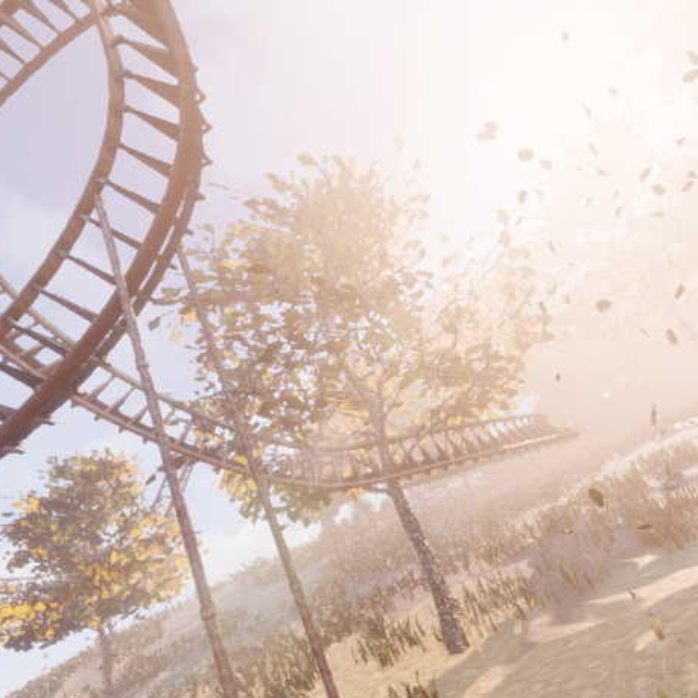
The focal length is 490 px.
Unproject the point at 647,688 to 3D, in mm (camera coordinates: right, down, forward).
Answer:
(5011, 5700, 7627)

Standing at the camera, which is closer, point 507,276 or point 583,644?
point 583,644

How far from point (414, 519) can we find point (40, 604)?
845 inches

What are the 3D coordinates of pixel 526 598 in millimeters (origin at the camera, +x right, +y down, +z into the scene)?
(6654, 9322, 17331)

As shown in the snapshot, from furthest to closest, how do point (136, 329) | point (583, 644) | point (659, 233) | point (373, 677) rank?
point (659, 233)
point (373, 677)
point (583, 644)
point (136, 329)

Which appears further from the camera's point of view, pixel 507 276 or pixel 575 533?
pixel 575 533

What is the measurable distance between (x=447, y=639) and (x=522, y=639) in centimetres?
282

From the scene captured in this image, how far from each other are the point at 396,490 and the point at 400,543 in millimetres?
25760

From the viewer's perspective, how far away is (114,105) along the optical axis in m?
10.2

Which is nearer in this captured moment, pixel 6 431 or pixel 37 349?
pixel 6 431

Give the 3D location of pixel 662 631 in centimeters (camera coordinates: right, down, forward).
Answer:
(490, 442, 714)

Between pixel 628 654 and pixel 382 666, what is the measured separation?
441 inches

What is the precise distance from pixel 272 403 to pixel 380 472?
5829 mm

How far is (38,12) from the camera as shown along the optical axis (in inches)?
631

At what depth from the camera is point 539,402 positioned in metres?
74.0

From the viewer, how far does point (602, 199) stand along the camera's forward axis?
42.4 m

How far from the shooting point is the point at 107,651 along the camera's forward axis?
2924 cm

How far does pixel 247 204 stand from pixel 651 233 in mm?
33839

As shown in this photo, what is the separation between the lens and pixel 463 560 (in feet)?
87.1

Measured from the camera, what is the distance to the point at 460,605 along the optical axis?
20696 mm

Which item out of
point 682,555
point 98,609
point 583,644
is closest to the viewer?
point 583,644

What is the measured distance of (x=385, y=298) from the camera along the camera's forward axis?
48.9ft

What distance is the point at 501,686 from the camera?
11820 millimetres
